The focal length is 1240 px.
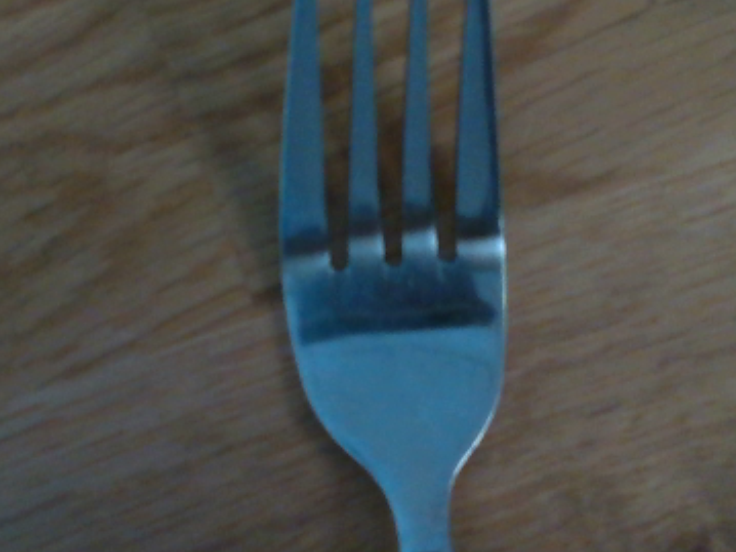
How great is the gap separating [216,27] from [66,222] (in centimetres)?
3.1

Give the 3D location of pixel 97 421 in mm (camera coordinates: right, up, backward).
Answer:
(-33, -18, -150)

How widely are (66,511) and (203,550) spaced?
0.056ft

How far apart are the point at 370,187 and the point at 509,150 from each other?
1.9 centimetres

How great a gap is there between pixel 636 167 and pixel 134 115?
2.48 inches

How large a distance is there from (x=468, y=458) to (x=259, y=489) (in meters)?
0.026

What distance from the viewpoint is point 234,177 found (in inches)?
6.04

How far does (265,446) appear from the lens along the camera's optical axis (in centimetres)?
15.2

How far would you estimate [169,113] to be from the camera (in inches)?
6.02

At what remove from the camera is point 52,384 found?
5.89 inches

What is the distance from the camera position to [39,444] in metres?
0.149

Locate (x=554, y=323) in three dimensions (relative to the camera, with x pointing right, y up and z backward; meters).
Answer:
(0.023, -0.006, -0.156)

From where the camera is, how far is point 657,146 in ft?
0.521

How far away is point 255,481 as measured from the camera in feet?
0.497

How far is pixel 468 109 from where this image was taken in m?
0.153

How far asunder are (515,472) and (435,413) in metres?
0.014

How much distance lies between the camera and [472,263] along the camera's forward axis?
5.95 inches

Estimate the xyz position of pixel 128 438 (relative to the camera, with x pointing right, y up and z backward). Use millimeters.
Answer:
(-29, -20, -150)
